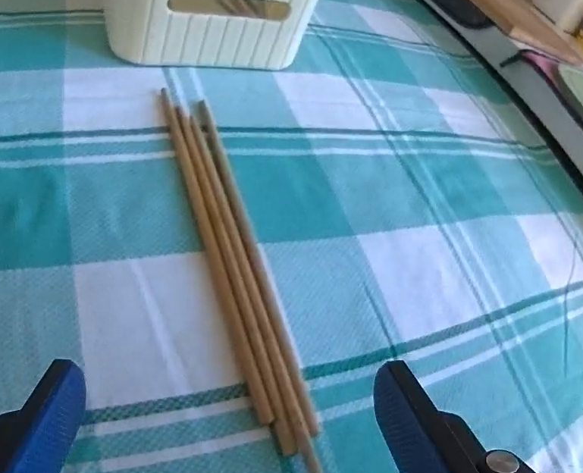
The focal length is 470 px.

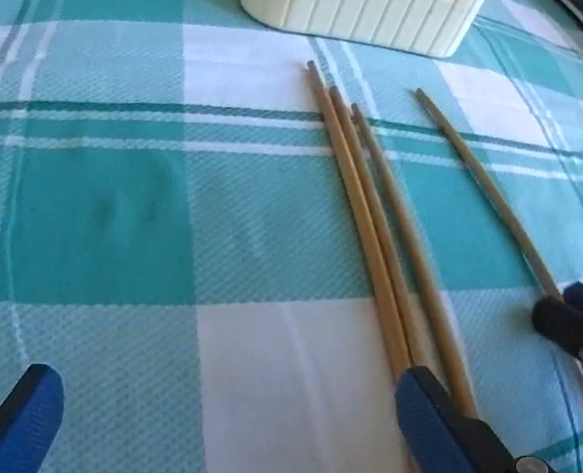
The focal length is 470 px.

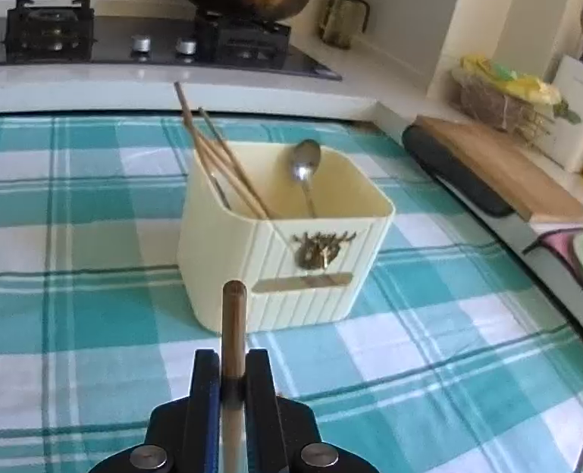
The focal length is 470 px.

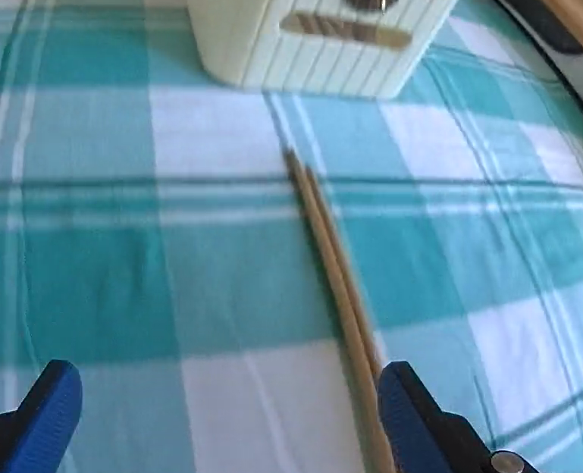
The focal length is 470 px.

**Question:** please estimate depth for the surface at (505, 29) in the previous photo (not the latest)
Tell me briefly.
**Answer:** Somewhere near 1042 mm.

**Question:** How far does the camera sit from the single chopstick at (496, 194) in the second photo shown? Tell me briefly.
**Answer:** Its depth is about 235 mm.

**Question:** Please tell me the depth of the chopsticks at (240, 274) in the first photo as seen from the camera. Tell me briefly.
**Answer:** The camera is 242 mm from the chopsticks at (240, 274) in the first photo.

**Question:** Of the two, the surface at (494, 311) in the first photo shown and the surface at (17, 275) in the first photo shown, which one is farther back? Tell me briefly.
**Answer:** The surface at (494, 311) in the first photo shown is farther.

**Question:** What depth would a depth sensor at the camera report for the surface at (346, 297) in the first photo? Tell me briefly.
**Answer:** 264 mm or so.

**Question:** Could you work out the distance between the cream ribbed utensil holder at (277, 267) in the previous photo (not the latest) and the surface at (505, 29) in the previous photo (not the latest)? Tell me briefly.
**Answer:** Looks like 1046 mm.

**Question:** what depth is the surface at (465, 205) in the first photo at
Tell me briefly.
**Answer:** 364 mm or so.

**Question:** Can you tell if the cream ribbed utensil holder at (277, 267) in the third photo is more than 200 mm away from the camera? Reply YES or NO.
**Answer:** YES

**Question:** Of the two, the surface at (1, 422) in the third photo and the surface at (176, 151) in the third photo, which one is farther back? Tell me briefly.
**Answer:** My answer is the surface at (176, 151) in the third photo.

